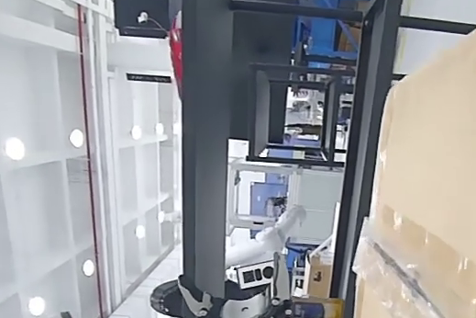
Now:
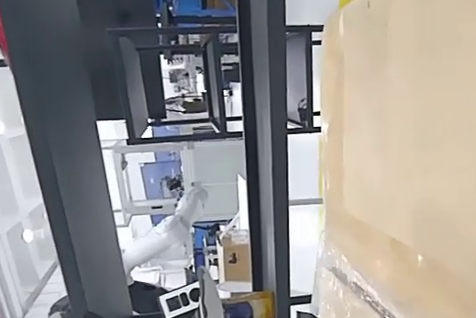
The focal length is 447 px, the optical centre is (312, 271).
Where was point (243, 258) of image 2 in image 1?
[326, 276]
